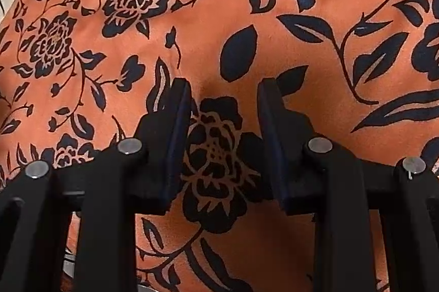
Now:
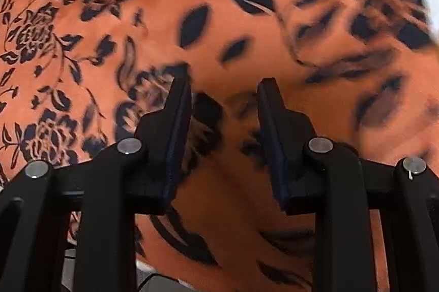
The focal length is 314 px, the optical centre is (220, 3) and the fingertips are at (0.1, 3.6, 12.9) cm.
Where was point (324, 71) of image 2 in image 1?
[386, 108]
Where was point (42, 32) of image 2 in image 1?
[59, 45]
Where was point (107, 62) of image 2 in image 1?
[135, 87]
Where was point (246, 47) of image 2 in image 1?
[298, 79]
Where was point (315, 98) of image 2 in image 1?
[377, 139]
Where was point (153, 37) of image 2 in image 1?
[189, 63]
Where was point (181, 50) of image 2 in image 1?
[223, 79]
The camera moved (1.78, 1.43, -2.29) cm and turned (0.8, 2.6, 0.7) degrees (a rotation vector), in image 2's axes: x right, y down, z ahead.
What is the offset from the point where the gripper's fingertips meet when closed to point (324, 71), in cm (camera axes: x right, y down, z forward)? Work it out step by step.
In image 1: (386, 108)
Lens distortion: too large to triangulate
Depth by eye ≈ 14.4 cm
Right of the camera ≈ 5.1 cm
Down from the camera ≈ 3.3 cm
Offset = (right, down, depth) - fingertips = (5.1, 3.3, 14.4) - (0.1, 3.6, 12.9) = (5.0, -0.3, 1.5) cm
Would closing now pinch that exact spot? no
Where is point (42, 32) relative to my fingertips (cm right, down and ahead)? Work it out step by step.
In image 1: (59, 45)
Lens distortion: noticeable, but triangulation still works here
Without the rotation = (59, 45) rotated by (-0.8, -2.6, -0.7) degrees = (41, 53)
Parallax in y = 53 - 32 = 21 px
Pixels from centre = 53 - 3 = 50 px
Depth = (focal length * move down - pixels from centre * move ahead) / parallax = (314 * 1.43 - 50 * (-2.29)) / 21 = (449.02 - (-114.5)) / 21 = 563.52 / 21 = 26.8 cm
Right of the camera ≈ -17.2 cm
Down from the camera ≈ 2.8 cm
Offset = (right, down, depth) - fingertips = (-17.2, 2.8, 26.8) - (0.1, 3.6, 12.9) = (-17.3, -0.8, 13.9) cm
Would closing now pinch that exact spot? no
